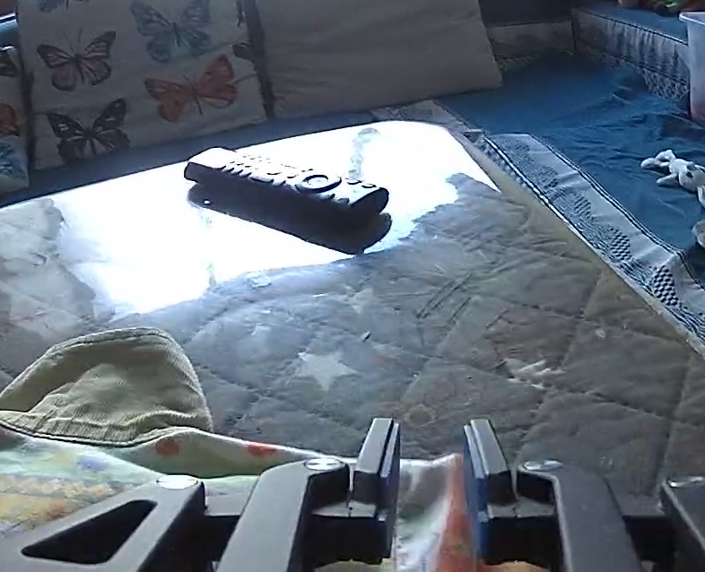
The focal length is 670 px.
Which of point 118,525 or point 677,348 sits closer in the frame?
point 118,525

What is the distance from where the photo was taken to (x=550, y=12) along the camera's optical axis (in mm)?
1768

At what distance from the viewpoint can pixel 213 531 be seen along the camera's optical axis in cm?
8.6

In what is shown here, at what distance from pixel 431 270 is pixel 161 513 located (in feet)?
0.921

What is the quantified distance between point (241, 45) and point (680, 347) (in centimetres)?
153.5

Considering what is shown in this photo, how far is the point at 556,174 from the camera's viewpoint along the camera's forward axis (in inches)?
46.07

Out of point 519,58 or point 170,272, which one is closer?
point 170,272

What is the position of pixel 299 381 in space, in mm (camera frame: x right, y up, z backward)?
(-23, -41, -286)

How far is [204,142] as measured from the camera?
1.556 meters

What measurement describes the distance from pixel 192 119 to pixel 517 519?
5.286ft

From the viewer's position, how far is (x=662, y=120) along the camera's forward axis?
1.294 metres

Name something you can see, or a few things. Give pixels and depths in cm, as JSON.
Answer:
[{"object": "remote control", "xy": [285, 187], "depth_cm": 42.0}]

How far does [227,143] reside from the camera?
1.533 metres

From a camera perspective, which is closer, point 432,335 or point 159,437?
point 159,437

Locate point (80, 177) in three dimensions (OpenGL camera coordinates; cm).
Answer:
(-64.2, 25.0, -146.1)

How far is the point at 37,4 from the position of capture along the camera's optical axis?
4.844 feet

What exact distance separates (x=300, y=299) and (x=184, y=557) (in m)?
0.264

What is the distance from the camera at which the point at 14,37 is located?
153.7 cm
